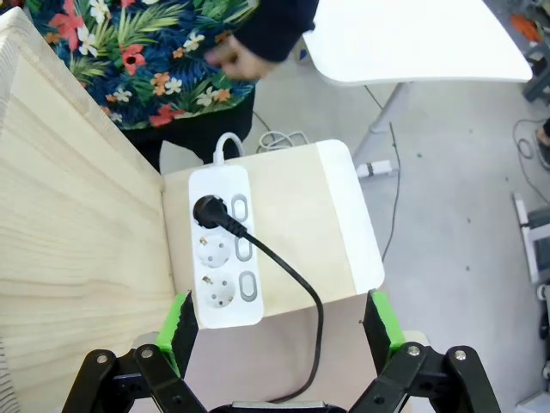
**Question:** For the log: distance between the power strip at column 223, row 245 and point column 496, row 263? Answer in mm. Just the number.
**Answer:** 1561

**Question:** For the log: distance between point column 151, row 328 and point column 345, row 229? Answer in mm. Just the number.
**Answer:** 243

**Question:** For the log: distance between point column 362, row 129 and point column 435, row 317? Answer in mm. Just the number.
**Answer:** 972

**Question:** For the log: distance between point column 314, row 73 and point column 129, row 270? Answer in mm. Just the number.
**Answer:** 1568

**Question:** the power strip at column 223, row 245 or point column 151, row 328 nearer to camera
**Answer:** point column 151, row 328

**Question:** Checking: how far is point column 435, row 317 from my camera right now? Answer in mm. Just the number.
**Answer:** 1247

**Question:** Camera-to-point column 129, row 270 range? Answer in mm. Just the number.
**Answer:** 233

